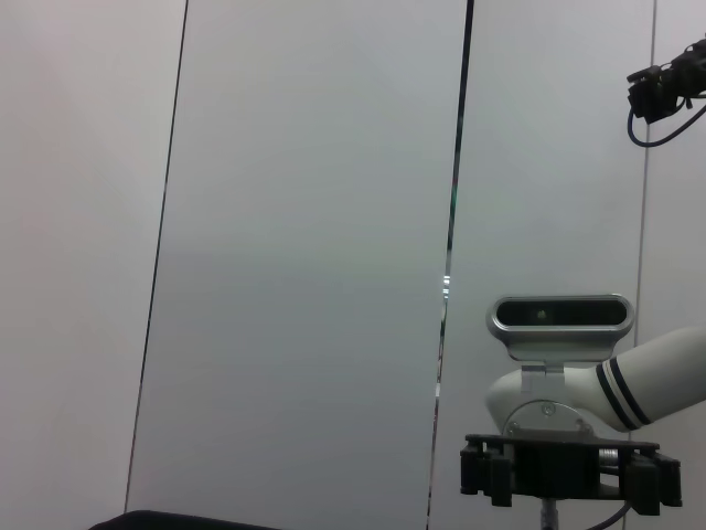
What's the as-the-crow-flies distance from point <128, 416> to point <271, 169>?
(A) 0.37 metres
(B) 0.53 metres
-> A
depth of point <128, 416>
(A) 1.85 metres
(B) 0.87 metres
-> B
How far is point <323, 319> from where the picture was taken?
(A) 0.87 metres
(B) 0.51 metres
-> A
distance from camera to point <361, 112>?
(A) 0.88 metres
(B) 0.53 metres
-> A
